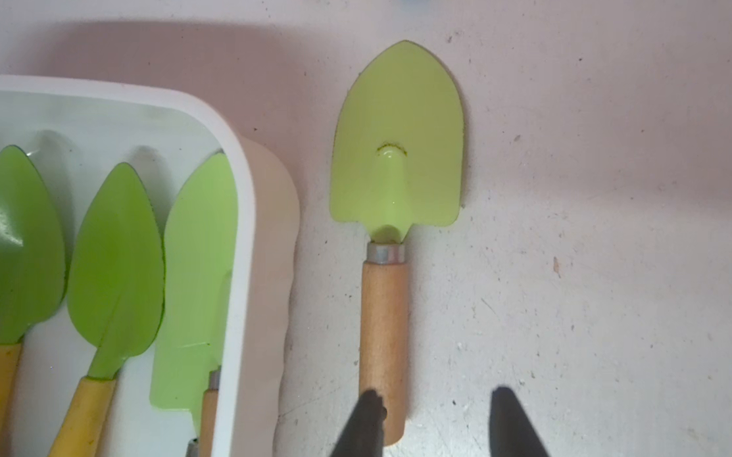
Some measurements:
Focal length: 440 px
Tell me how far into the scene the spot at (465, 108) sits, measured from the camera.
Roughly 225 mm
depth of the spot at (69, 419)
Roughly 285 mm
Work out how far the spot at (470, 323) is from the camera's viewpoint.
Roughly 227 mm
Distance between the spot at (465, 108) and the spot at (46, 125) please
Roughly 242 mm
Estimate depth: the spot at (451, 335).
Roughly 230 mm
